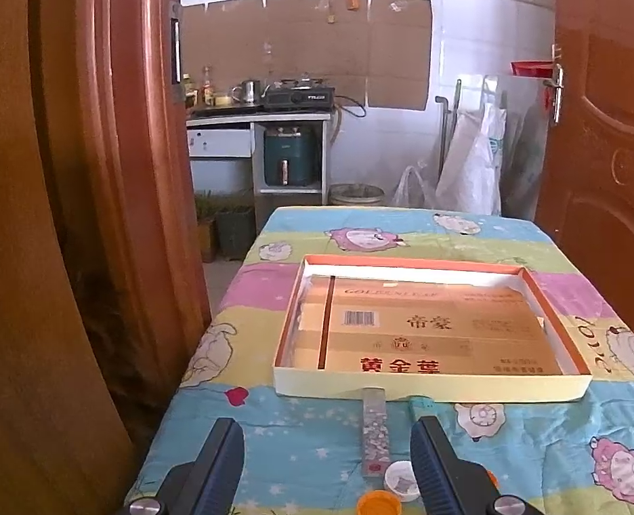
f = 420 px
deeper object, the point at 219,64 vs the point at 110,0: point at 219,64
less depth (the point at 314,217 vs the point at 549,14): point at 314,217
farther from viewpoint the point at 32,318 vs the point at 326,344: point at 326,344
